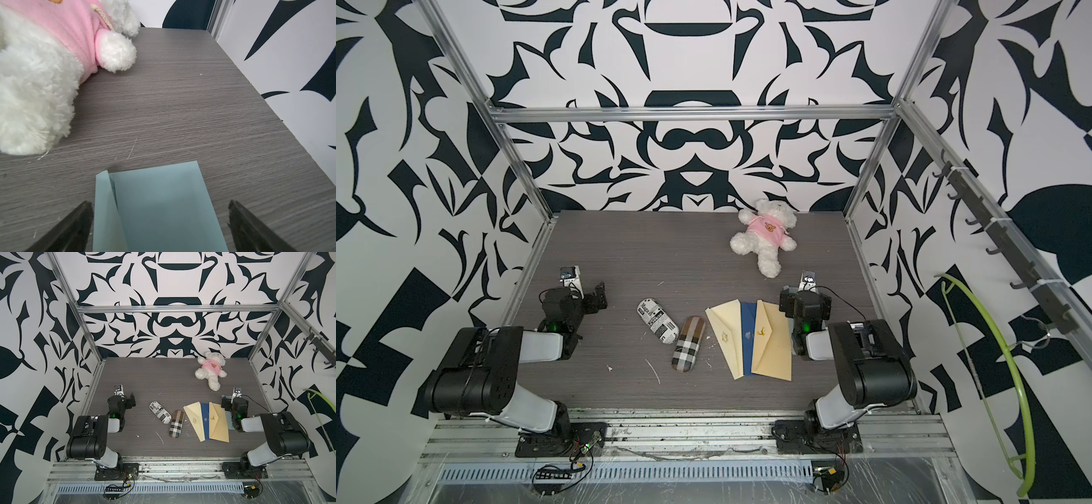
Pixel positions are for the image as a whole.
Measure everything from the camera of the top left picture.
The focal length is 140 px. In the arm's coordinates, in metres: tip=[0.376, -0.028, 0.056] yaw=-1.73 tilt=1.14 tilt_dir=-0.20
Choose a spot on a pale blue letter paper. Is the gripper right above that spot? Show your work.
Pale blue letter paper: at (165, 218)
Spot straight below the gripper: (160, 217)
Gap right in the image ≈ 0.005 m
Gap up in the image ≈ 0.000 m
Image right, in the arm's axes = (cos(yaw), sin(yaw)) = (cos(-1.73), sin(-1.73)) = (-0.159, -0.987)
Image up, in the arm's axes = (-sin(yaw), cos(yaw)) = (0.987, -0.159)
Move = gap right × image right + gap up × image up = 0.005 × (-0.159, -0.987) + 0.000 × (0.987, -0.159) = (-0.001, -0.005) m
Target = tip + move = (0.376, -0.028) + (-0.001, -0.005) = (0.375, -0.033) m
Distance to move = √((-0.001)² + (-0.005)²) = 0.005 m
Lined up (within 0.02 m)? 0.005 < 0.02, so yes
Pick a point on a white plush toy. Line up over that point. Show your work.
White plush toy: at (19, 98)
Spot straight below the gripper: (160, 217)
Gap right in the image ≈ -0.106 m
Gap up in the image ≈ 0.056 m
Image right, in the arm's axes = (cos(yaw), sin(yaw)) = (cos(-1.73), sin(-1.73)) = (-0.159, -0.987)
Image up, in the arm's axes = (-sin(yaw), cos(yaw)) = (0.987, -0.159)
Move = gap right × image right + gap up × image up = -0.106 × (-0.159, -0.987) + 0.056 × (0.987, -0.159) = (0.072, 0.096) m
Target = tip + move = (0.376, -0.028) + (0.072, 0.096) = (0.448, 0.068) m
Distance to move = √(0.072² + 0.096²) = 0.120 m
Lined up already (within 0.02 m)? 0.120 ≥ 0.02, so no
